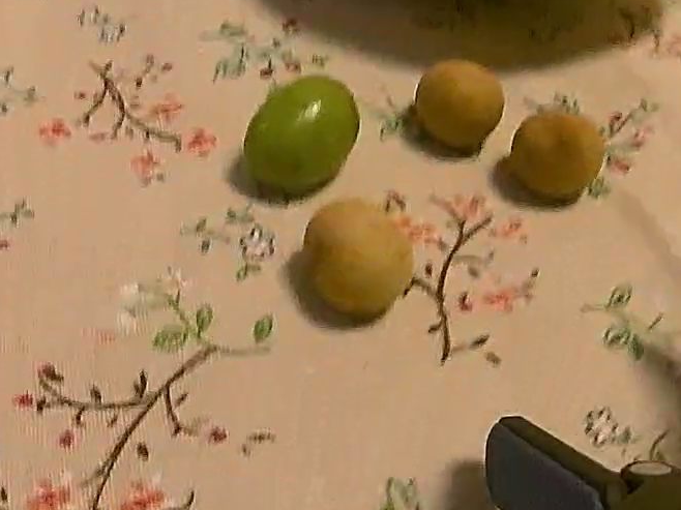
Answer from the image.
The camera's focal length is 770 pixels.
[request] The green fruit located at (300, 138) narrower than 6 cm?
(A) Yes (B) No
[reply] A
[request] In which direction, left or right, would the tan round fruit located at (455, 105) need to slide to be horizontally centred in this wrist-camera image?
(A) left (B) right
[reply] A
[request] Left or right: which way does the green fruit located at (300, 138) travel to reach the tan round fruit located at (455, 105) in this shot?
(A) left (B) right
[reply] B
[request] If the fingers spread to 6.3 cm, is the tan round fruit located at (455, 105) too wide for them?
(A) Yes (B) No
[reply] B
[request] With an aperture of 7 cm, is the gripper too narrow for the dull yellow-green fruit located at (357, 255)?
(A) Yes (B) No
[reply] B
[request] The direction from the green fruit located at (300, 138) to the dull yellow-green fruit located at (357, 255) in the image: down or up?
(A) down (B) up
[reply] A
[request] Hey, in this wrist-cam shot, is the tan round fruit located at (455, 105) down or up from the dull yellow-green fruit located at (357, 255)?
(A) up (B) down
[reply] A
